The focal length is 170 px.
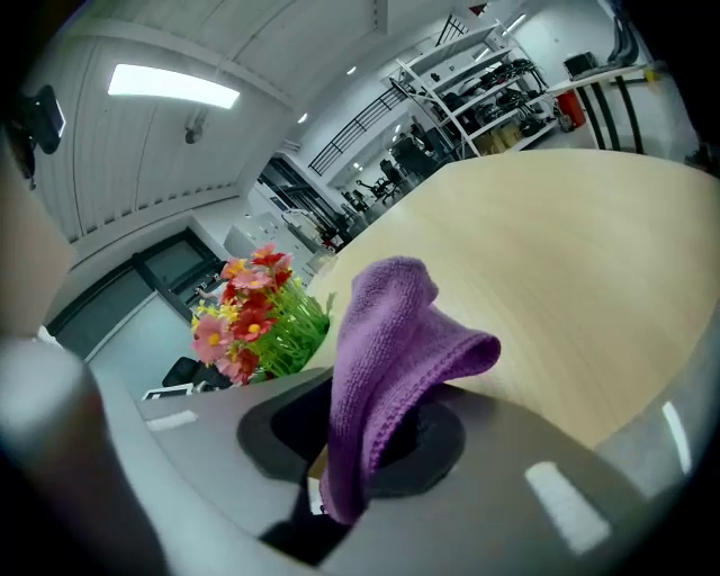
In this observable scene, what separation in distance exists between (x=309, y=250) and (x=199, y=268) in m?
1.901

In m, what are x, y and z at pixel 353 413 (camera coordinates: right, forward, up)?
(0.001, 0.074, -0.067)

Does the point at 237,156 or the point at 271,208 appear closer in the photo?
the point at 237,156

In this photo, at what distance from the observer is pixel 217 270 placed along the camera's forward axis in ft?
7.573

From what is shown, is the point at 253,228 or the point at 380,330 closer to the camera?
the point at 380,330

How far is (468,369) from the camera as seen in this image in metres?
0.081

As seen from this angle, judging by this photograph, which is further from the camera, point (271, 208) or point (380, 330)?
point (271, 208)

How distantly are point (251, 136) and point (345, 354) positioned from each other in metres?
3.527

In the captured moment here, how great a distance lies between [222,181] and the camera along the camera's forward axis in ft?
7.851

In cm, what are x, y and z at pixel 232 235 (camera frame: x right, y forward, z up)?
(-167.2, 204.8, 64.0)

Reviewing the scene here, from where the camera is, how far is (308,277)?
2634mm

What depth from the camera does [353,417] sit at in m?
0.074

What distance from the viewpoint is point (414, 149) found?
1.661m

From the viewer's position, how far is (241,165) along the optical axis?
2483mm

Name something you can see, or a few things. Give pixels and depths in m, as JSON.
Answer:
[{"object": "purple cloth", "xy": [388, 336], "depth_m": 0.078}]

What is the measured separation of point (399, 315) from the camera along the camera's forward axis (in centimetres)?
8.0

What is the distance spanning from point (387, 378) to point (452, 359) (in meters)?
0.033

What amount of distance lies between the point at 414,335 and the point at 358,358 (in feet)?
0.103
